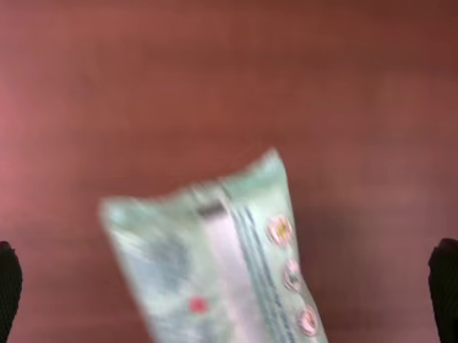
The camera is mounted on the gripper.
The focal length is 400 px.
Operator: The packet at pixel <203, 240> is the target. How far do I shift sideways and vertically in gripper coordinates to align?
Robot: left 9 millimeters, down 45 millimeters
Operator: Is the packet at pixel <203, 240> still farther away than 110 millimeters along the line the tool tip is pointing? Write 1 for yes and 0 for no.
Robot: 0
